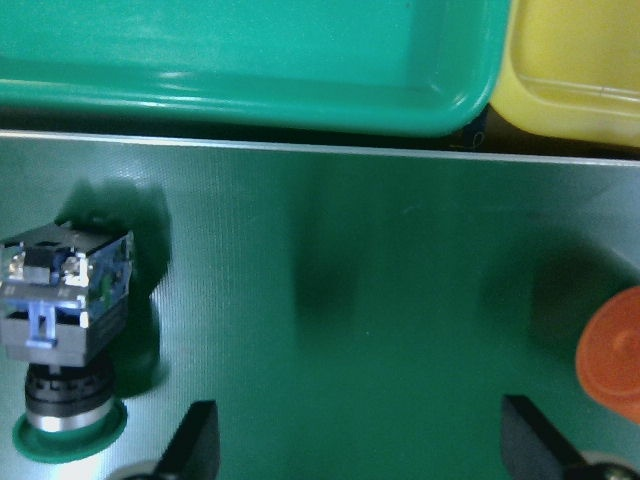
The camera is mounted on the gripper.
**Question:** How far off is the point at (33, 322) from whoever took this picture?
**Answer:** Somewhere near 15.3 centimeters.

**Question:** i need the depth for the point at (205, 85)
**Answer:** 20.7 centimeters, roughly.

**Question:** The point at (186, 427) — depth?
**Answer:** The camera is 12.6 centimeters from the point at (186, 427).

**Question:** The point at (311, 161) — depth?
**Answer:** It's about 16.4 centimeters away.

